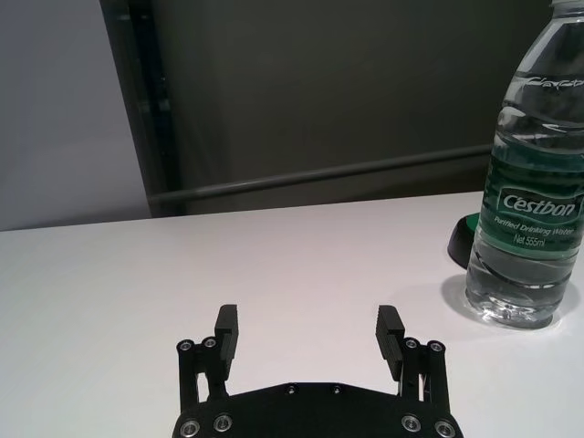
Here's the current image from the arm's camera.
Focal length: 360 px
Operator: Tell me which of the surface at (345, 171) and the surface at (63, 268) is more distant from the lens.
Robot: The surface at (345, 171) is the more distant one.
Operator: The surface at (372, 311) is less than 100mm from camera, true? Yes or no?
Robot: No.
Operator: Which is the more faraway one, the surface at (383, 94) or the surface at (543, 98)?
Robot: That would be the surface at (383, 94).
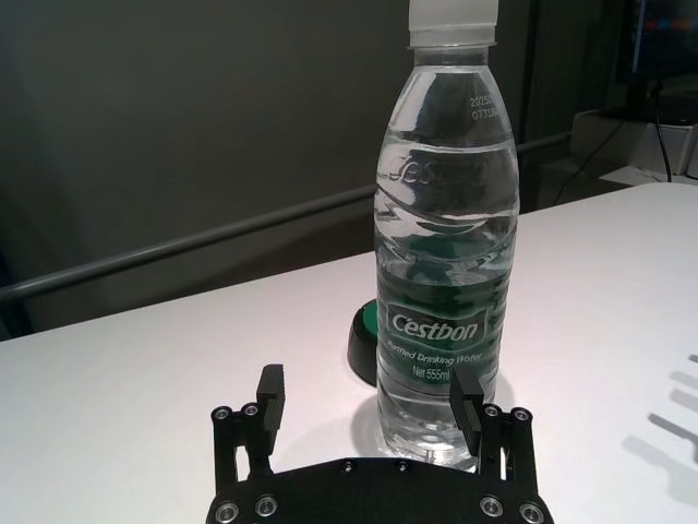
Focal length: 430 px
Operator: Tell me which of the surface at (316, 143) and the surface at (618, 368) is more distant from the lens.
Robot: The surface at (316, 143) is the more distant one.
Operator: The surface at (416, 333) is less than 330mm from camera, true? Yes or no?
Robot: Yes.
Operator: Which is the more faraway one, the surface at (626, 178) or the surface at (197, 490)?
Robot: That would be the surface at (626, 178).
